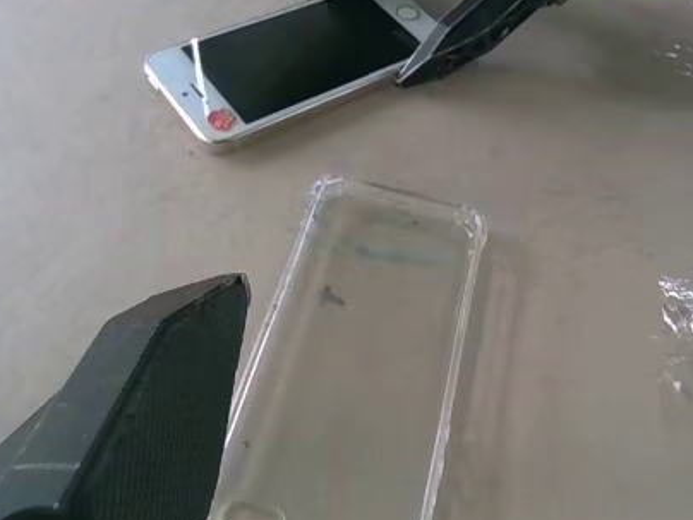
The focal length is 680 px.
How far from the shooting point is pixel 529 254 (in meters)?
0.228

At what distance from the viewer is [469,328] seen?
0.701 ft

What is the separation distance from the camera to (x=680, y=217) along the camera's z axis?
24.0cm

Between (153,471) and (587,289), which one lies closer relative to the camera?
(153,471)

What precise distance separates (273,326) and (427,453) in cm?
6.0

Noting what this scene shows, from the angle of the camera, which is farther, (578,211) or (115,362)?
(578,211)

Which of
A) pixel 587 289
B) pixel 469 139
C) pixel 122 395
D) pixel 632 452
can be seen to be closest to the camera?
pixel 122 395

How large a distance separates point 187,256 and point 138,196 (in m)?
0.032

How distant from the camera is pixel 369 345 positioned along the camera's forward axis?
21.2 cm

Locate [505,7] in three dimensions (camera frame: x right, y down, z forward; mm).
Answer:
(64, -102, 265)

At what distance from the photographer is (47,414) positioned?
67mm

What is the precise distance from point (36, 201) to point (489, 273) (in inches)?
6.01

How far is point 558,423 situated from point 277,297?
0.094 meters

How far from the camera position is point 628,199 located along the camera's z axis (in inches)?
9.62

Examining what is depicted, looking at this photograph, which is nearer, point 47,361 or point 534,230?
point 47,361

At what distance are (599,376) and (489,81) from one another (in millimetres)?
138

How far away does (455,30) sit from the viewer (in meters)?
0.266

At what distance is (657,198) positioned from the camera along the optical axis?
24.5 cm

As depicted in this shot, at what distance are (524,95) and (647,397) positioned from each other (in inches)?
5.40

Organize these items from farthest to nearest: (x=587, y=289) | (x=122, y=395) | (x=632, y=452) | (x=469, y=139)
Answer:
(x=469, y=139) > (x=587, y=289) > (x=632, y=452) > (x=122, y=395)

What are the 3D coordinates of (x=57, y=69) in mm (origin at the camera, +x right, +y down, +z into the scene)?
(-112, -74, 275)

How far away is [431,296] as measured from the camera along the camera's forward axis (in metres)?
0.222

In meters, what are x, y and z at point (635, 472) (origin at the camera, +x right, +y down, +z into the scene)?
(0.083, 0.061, 0.185)
